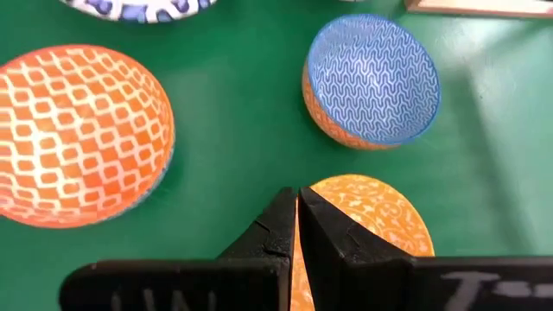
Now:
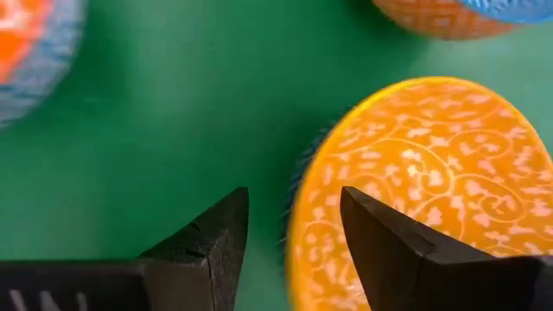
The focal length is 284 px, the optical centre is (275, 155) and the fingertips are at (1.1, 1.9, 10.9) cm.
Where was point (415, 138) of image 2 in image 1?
[354, 207]
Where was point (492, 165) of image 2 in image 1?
[398, 222]
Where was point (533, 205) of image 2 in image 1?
[419, 245]
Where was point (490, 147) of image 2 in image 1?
[393, 211]
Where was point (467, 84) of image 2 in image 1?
[365, 177]
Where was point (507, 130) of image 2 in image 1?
[396, 201]
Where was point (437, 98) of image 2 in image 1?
[354, 184]
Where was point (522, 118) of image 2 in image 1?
[399, 194]
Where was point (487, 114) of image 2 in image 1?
[383, 192]
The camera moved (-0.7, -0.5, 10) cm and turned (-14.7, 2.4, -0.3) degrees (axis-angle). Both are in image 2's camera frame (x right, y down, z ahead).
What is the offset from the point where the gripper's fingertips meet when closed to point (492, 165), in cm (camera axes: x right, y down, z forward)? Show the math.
In image 1: (398, 222)
Lens distortion: small
Corrected for the turn = (398, 222) rotated by (14.7, -2.4, 0.3) degrees = (381, 148)
Shift in x = 381 - 492 = -111 px
Pixels from centre = 381 - 275 = 106 px
Depth = (focal length * move right - pixels from centre * move ahead) / shift = (284 * (-0.7) - 106 * 10) / (-111) = (-198.8 - 1060) / (-111) = -1258.8 / (-111) = 11.3 cm
Right of the camera ≈ 8.8 cm
Down from the camera ≈ 0.4 cm
Offset = (right, down, depth) - fingertips = (8.8, 0.4, 11.3) - (1.1, 1.9, 10.9) = (7.7, -1.5, 0.4) cm
Between the fingers? no
